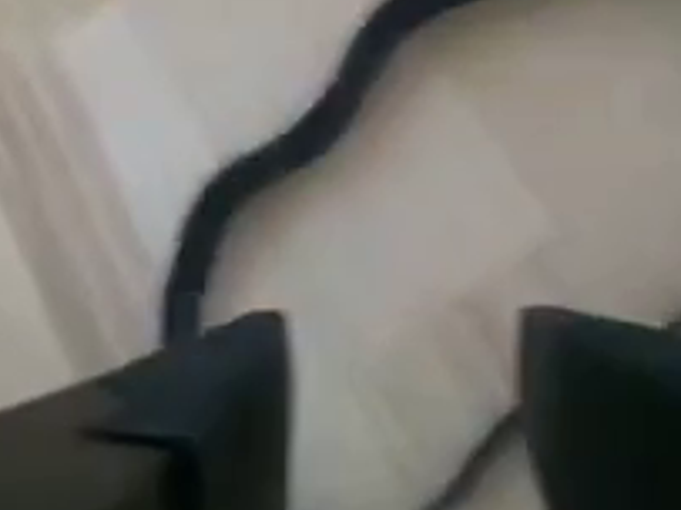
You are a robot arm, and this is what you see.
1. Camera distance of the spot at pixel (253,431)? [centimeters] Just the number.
9
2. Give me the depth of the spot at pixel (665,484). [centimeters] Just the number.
8
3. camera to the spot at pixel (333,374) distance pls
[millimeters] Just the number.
198
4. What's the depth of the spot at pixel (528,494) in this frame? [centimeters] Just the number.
18
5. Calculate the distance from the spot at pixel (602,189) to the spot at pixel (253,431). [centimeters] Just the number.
12
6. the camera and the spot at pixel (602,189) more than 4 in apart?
yep
